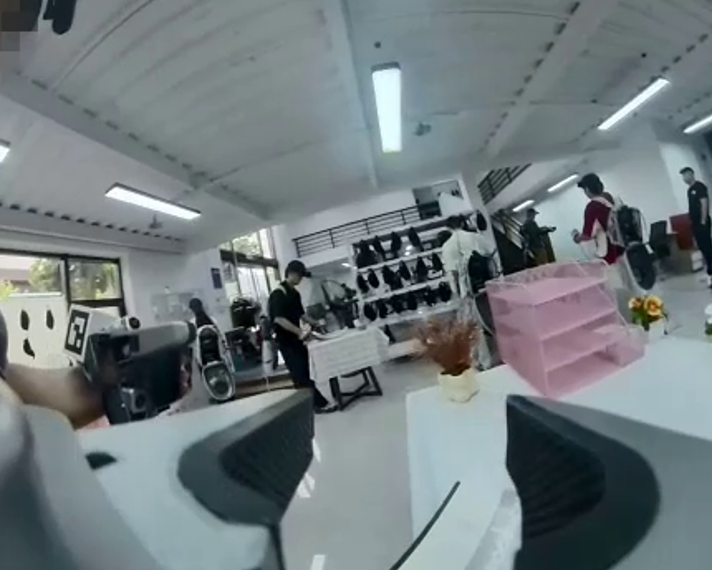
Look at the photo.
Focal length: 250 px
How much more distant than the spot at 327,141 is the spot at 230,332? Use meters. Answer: 2.58 m
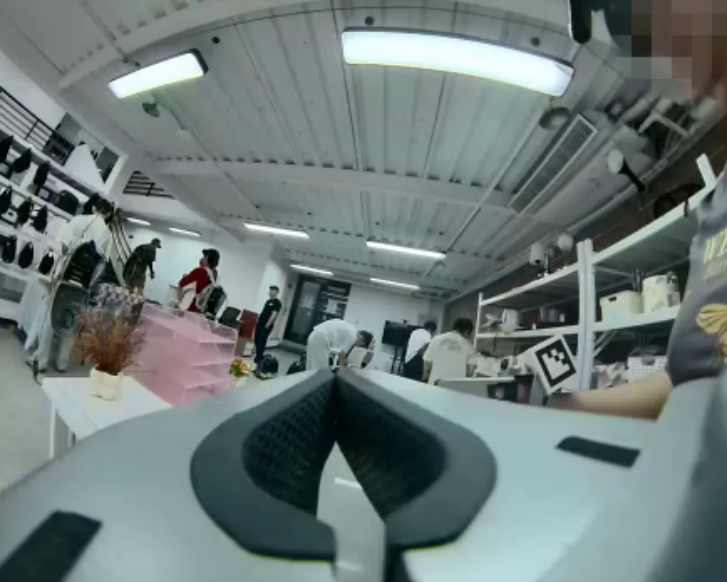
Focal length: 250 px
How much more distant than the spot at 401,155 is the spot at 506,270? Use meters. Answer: 1.60 m
